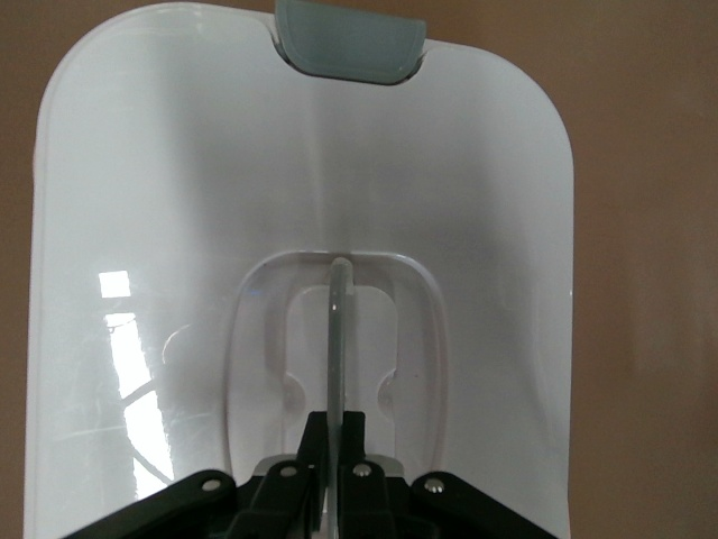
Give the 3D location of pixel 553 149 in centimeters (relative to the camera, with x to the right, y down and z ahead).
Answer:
(8.9, -5.8, 20.1)

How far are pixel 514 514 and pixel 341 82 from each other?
167mm

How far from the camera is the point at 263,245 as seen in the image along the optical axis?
193 millimetres

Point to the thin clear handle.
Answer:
(334, 338)

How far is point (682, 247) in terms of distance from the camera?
440 mm

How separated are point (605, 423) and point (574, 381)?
0.056 m

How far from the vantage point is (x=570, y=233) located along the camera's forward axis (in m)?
0.206

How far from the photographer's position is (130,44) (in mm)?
167

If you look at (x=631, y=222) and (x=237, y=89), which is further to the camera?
(x=631, y=222)

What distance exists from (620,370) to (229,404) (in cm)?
38.9

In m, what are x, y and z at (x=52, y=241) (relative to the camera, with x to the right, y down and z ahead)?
(-0.117, -0.012, 0.163)

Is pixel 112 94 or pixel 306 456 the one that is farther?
pixel 112 94

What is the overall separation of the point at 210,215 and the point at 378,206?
0.074 meters

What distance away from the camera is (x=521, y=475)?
20.7cm

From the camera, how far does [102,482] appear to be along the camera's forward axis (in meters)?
0.168

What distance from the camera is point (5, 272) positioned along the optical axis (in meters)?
0.294

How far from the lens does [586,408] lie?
1.343ft

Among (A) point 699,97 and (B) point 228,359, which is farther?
(A) point 699,97

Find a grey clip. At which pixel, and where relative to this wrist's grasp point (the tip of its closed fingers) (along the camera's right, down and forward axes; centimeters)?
(350, 43), offset (0.5, -16.0, 1.9)
